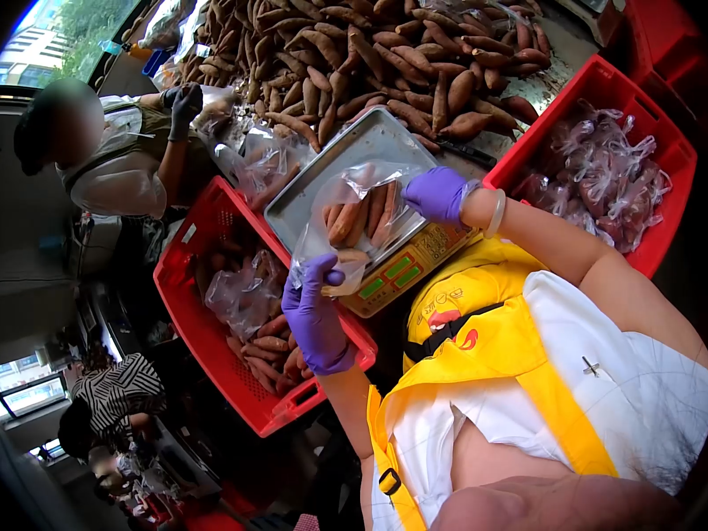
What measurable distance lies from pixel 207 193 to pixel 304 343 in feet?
1.867

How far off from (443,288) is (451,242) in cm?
16.6

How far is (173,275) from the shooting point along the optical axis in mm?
757

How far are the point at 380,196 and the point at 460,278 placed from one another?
211 mm

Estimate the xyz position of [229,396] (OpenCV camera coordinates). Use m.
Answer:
(-0.357, 0.374, 0.656)

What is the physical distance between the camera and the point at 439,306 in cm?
37.5

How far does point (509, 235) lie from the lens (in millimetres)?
307

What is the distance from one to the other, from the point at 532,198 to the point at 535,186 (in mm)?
35

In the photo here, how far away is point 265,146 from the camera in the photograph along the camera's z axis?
53.1 centimetres

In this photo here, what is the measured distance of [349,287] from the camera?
356mm

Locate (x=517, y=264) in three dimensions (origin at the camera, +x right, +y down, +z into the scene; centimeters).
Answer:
(25.2, -0.2, 36.8)

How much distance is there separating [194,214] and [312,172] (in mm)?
414

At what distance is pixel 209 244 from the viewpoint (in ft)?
2.384

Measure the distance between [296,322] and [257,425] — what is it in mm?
540

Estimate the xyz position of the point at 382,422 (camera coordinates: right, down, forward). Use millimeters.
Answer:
(26, 149, 227)

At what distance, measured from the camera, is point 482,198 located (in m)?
0.314

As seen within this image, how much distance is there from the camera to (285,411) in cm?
60.0

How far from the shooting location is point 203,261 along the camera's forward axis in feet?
2.436
